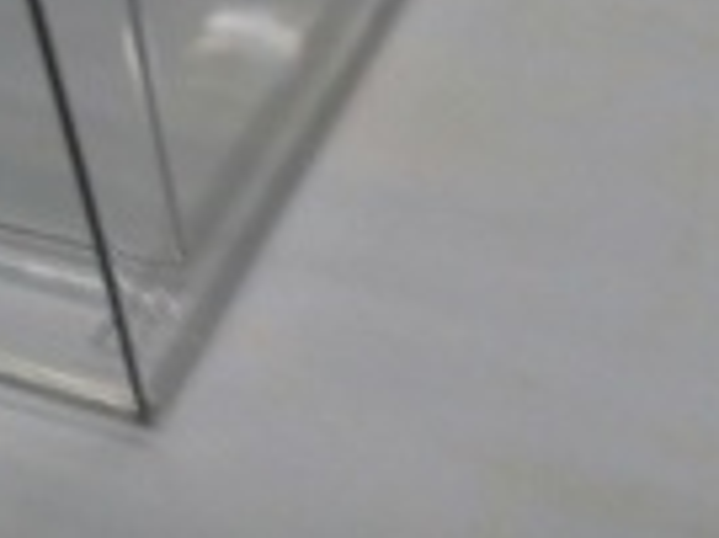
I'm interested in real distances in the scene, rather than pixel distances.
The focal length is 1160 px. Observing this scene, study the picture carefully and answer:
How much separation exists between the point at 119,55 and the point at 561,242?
8.9 centimetres

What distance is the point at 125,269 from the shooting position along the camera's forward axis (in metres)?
0.150

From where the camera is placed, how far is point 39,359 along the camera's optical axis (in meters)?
0.182

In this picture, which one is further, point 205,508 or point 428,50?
point 428,50

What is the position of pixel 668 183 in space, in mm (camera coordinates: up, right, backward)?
(15, 54, -208)

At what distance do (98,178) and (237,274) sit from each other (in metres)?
0.058

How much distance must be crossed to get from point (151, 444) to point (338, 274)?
4.4 cm

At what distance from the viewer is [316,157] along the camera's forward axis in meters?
0.213

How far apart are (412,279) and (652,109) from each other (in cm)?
6.3

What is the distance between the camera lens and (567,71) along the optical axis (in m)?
0.230

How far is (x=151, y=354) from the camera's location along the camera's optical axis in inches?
7.00

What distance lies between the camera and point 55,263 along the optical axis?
197 millimetres

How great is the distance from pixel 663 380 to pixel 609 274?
2.3 cm

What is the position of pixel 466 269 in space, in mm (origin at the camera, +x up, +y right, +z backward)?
(0, 17, -194)

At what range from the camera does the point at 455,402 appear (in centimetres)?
17.5

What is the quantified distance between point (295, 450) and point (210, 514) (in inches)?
0.63

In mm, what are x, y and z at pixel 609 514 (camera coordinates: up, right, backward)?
(-34, 34, -161)

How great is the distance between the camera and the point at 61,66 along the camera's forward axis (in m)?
0.123

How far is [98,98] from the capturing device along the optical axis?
0.439 feet
